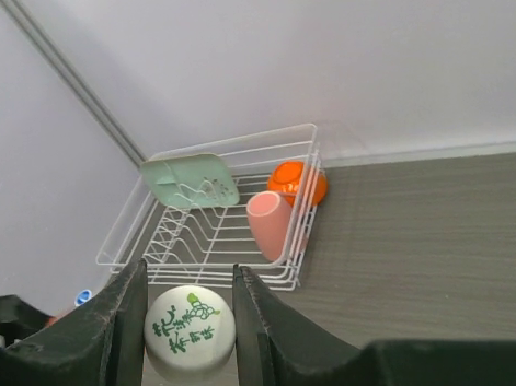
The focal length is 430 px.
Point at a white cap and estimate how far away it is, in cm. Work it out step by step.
Position in the image: (190, 322)
Edge pixels: (190, 285), (190, 381)
Apparent size = 381 - 285 = 96 px
Physical size ≈ 3.0 cm
Distance from the camera = focal length * physical size / apparent size = 430 * 3.0 / 96 = 13.4 cm
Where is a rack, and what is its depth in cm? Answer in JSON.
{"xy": [194, 244], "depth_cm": 88.1}
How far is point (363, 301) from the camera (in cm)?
63.2
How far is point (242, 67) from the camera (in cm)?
77.9
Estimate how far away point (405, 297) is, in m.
0.603
